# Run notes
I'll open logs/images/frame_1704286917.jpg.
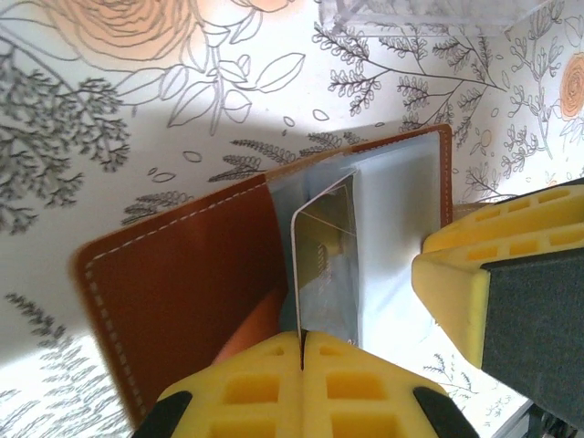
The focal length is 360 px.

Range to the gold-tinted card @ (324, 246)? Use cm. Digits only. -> 12.1
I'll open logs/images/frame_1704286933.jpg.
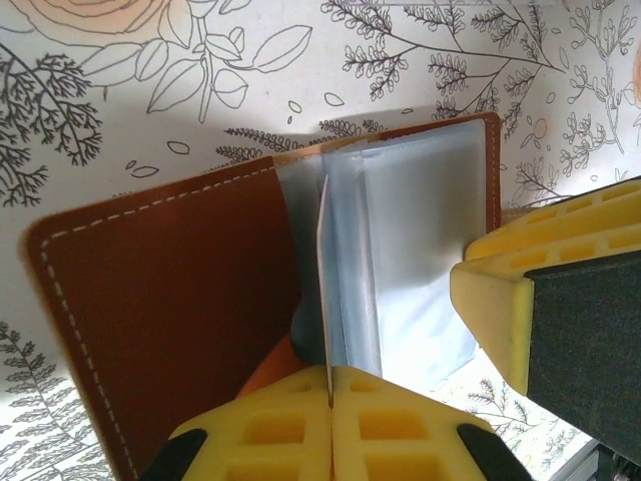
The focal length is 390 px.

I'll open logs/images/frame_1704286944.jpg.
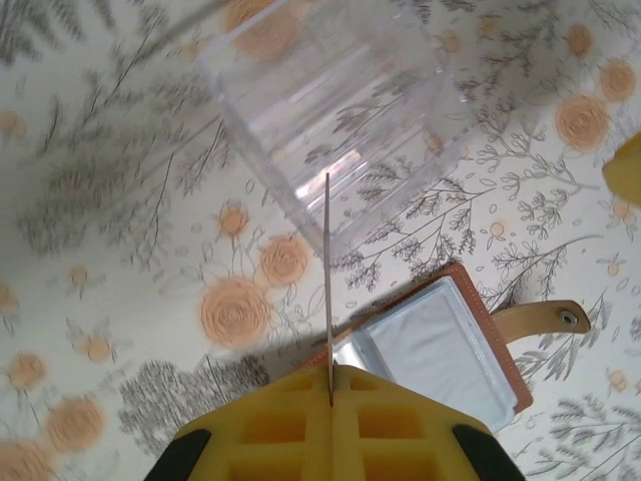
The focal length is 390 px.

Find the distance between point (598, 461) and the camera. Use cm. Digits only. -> 26.0
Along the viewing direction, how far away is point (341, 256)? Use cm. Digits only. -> 23.8
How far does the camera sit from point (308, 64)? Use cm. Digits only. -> 23.7
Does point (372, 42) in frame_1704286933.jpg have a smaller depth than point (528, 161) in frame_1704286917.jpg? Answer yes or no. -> yes
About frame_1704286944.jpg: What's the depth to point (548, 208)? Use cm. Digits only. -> 25.8
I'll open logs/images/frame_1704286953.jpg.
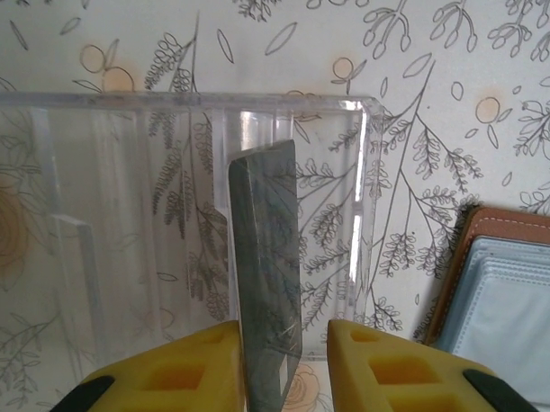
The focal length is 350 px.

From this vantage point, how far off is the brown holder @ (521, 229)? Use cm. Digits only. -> 13.1
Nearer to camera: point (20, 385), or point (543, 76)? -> point (543, 76)
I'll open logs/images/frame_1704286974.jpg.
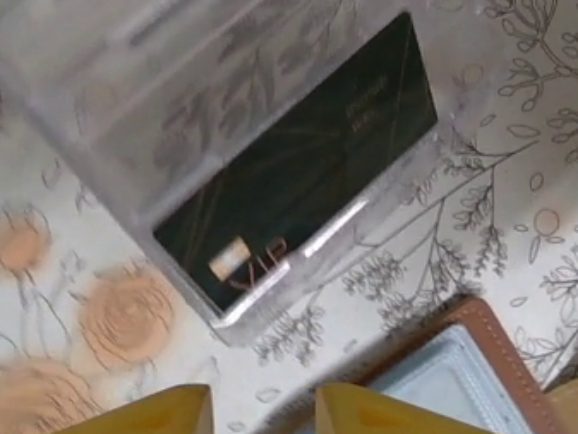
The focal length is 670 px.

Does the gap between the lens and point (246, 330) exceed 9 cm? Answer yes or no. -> yes
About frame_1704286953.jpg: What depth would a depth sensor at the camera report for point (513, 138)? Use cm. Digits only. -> 12.7
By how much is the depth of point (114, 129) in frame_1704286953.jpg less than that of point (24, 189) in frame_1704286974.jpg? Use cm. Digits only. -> 6.9
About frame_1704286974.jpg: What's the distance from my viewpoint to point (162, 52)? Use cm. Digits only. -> 19.8
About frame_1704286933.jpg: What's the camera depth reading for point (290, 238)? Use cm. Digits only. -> 11.6
